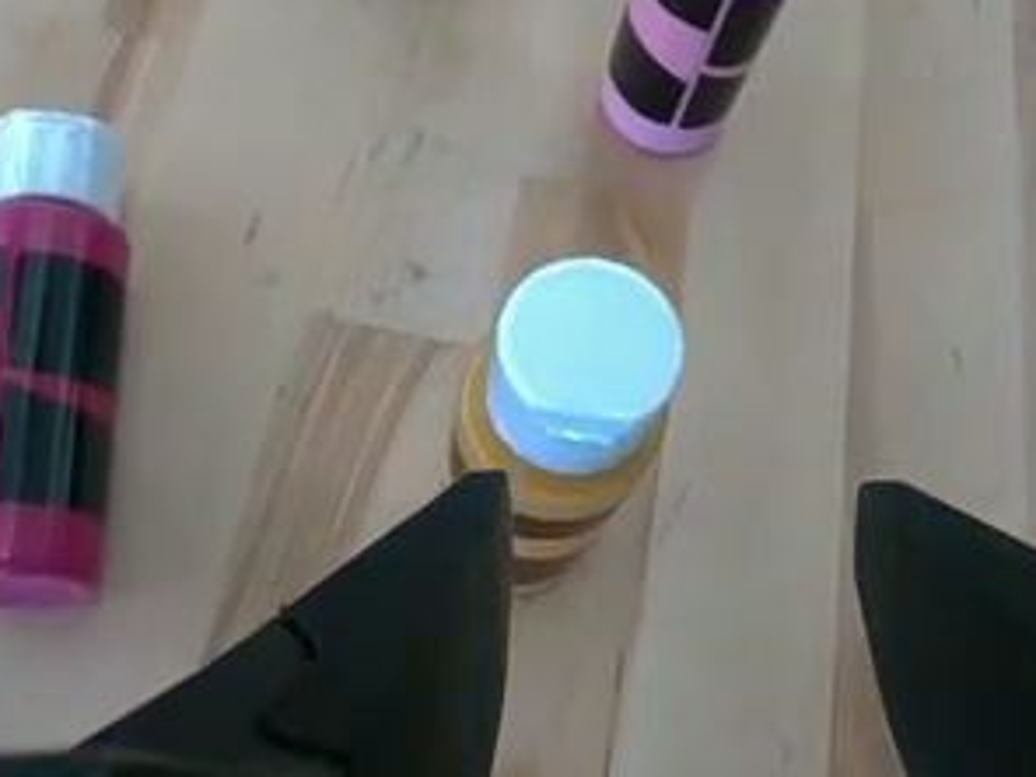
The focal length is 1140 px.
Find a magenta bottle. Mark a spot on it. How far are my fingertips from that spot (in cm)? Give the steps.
Where the fingertips would meet: at (689, 523), depth ~ 11.0 cm
Magenta bottle: at (26, 400), depth ~ 20.7 cm
Ahead = object depth - fingertip depth = 20.7 - 11.0 = 9.7 cm
Right of the fingertips ~ -11.2 cm
Down from the fingertips ~ -0.5 cm
Distance = sqrt(ahead**2 + right**2 + down**2) = sqrt(9.7**2 + (-11.2)**2 + (-0.5)**2) = 14.8 cm
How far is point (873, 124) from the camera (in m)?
0.31
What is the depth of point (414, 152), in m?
0.28
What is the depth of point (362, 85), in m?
0.29
